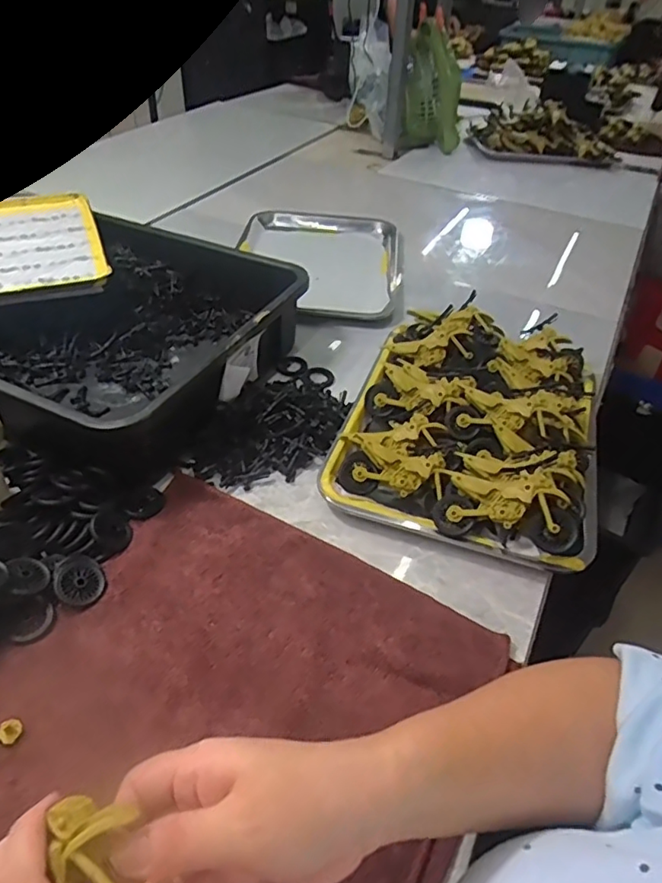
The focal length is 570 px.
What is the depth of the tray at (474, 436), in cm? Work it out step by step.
Edges: (324, 464), (596, 466)
True span: about 29.4 cm
Span in pixels = sqrt((596 - 324)^2 + (466 - 464)^2) = 272 px
Distance from the camera = focal length * true span / span in pixels = 570 * 29.4 / 272 = 61.6 cm
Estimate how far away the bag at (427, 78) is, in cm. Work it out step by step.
Edges: (433, 18), (426, 146)
True span: about 31.0 cm
Span in pixels = sqrt((433 - 426)^2 + (146 - 18)^2) = 128 px
Distance from the camera = focal length * true span / span in pixels = 570 * 31.0 / 128 = 138.0 cm
